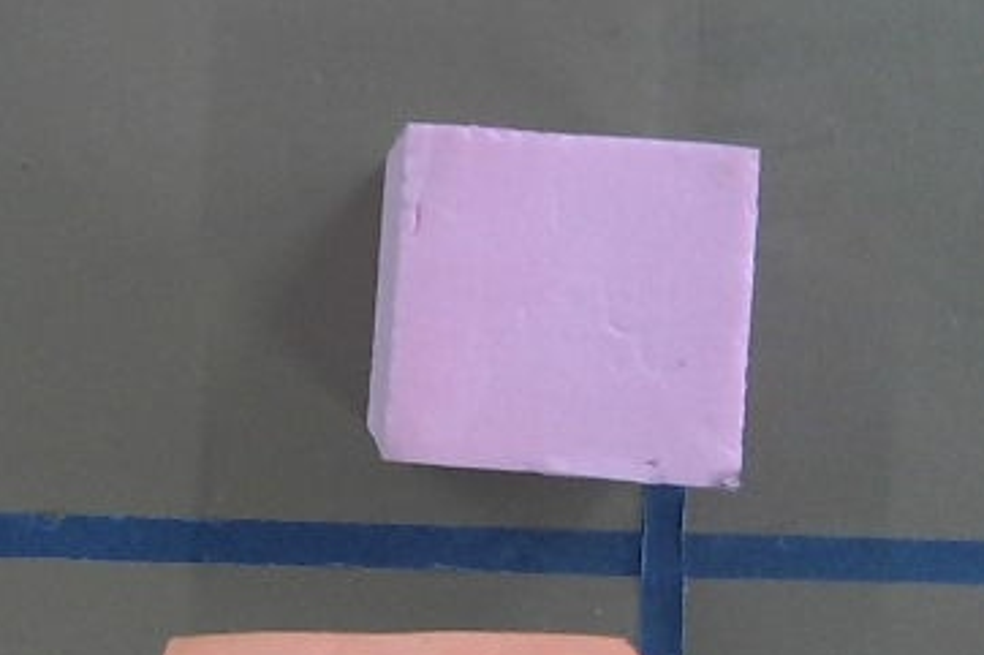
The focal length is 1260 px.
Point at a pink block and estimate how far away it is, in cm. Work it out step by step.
Pixel: (564, 273)
Edge pixels: (552, 473), (576, 137)
Size in pixels = √((576 − 552)² + (473 − 137)²) = 337 px
Real size ≈ 5.8 cm
Distance = focal length × real size / size in pixels = 1260 × 5.8 / 337 = 21.7 cm
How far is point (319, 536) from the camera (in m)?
0.27
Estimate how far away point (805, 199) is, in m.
0.28
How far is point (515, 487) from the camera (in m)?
0.28
